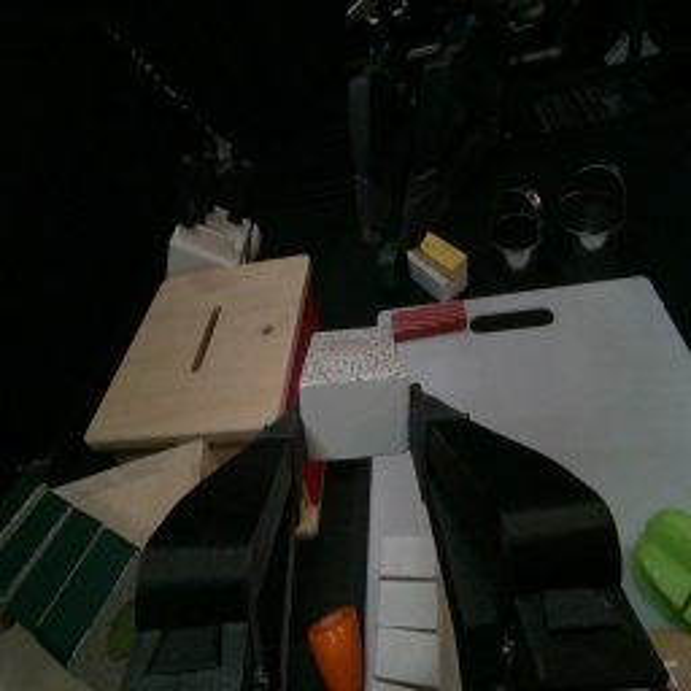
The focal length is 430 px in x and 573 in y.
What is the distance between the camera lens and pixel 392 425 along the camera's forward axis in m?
0.13

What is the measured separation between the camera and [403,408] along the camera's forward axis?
130mm

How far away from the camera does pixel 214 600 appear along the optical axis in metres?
0.07

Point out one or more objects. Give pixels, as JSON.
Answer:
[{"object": "rice", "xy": [352, 400]}, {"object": "pale cutting board", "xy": [581, 379]}]

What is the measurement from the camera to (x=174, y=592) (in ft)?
0.23

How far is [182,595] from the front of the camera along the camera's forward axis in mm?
69

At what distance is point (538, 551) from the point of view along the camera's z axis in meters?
0.07
